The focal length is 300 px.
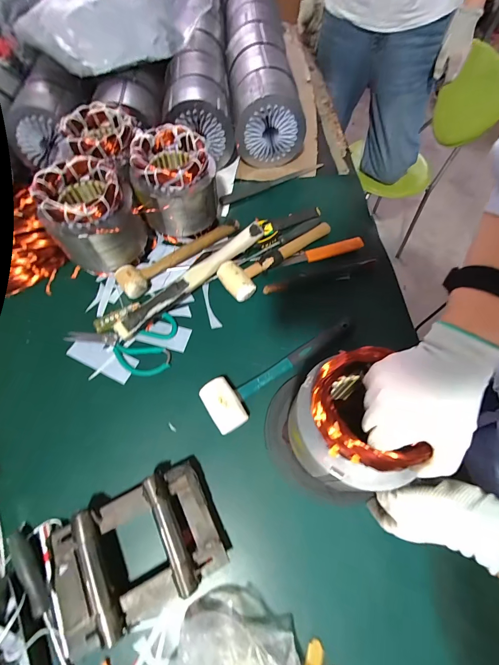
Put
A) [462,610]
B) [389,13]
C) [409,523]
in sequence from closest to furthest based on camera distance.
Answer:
1. [409,523]
2. [462,610]
3. [389,13]

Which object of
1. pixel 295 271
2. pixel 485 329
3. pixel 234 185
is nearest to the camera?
pixel 485 329

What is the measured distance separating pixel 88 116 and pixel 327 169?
1.704 ft

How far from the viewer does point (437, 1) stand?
76.8 cm

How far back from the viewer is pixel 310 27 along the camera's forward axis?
101.0 cm

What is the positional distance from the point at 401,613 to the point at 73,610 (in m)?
0.40

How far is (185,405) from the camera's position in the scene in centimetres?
48.7

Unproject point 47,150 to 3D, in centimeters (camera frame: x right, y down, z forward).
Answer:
(-42.0, -37.9, 62.9)

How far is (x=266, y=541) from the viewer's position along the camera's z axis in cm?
42.2

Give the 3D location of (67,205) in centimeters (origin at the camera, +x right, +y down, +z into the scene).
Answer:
(-26.7, -18.6, 44.3)

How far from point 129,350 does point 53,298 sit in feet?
0.64

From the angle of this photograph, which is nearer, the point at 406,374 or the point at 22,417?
the point at 406,374

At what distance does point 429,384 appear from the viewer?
26.1cm

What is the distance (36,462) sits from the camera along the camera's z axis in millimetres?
447

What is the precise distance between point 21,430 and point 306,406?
434mm

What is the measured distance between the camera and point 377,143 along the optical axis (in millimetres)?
1115

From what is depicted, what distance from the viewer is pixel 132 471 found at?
17.46 inches

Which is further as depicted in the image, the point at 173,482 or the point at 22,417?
the point at 22,417

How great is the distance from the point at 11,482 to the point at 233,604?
0.35 m

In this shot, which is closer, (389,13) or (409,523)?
(409,523)

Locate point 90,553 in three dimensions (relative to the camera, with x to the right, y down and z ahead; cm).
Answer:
(-19.1, 26.6, 36.3)

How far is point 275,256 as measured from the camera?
1.940 ft

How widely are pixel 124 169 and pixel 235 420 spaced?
49.6 cm
